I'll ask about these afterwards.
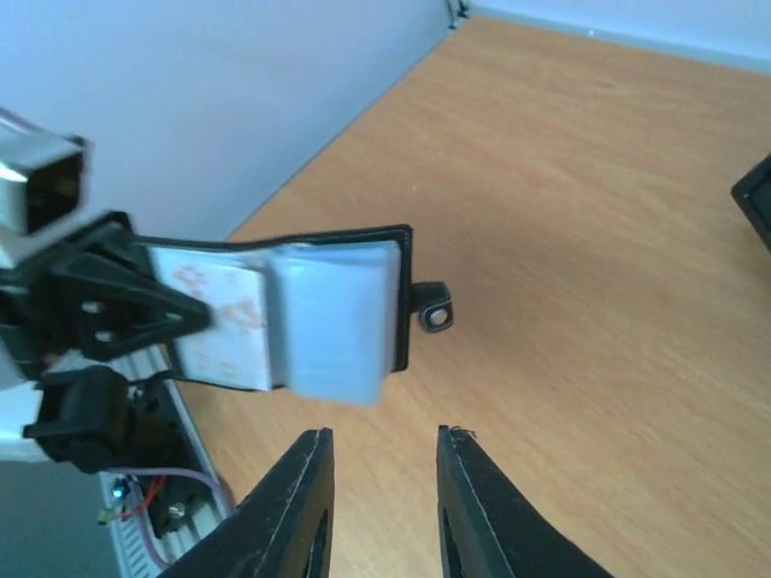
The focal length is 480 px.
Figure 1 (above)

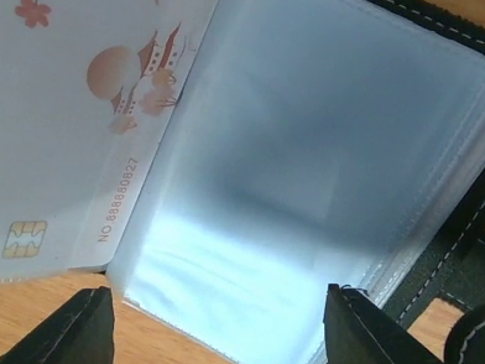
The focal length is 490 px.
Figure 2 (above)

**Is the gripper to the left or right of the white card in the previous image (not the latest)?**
Right.

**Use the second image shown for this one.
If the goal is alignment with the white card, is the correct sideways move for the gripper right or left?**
Left.

